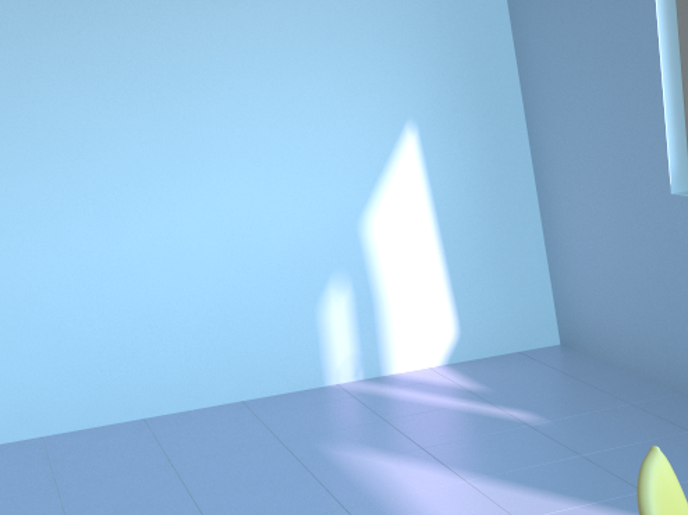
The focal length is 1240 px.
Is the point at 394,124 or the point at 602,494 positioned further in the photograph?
the point at 394,124

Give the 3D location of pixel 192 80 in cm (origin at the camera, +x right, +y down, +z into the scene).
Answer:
(-59, -69, 474)

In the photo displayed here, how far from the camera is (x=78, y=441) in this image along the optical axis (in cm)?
457

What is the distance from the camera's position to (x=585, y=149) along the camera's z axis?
186 inches

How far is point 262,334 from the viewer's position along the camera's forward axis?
4.86 meters

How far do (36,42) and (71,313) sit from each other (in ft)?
3.38

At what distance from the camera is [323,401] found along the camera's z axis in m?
4.75

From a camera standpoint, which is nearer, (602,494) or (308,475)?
(602,494)

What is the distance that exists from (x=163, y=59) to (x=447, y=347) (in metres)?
1.63

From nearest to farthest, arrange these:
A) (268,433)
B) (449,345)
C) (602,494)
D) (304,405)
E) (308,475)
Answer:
(602,494)
(308,475)
(268,433)
(304,405)
(449,345)

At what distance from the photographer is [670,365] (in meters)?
4.41

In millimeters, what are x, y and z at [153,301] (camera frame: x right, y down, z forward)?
(-729, 167, 4722)

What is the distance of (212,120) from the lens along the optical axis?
4.76 m

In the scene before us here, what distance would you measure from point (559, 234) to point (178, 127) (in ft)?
5.22

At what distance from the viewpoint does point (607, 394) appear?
14.7 ft

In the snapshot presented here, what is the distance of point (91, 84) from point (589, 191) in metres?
1.94

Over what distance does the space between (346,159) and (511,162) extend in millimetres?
717

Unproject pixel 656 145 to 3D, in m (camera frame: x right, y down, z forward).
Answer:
(1.07, -0.38, 4.25)

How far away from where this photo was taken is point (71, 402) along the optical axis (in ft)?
15.4

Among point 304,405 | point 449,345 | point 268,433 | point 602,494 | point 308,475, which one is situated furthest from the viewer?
point 449,345

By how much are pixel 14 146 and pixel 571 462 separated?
229 centimetres

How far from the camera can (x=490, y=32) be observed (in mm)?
5107

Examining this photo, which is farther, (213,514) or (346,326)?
(346,326)
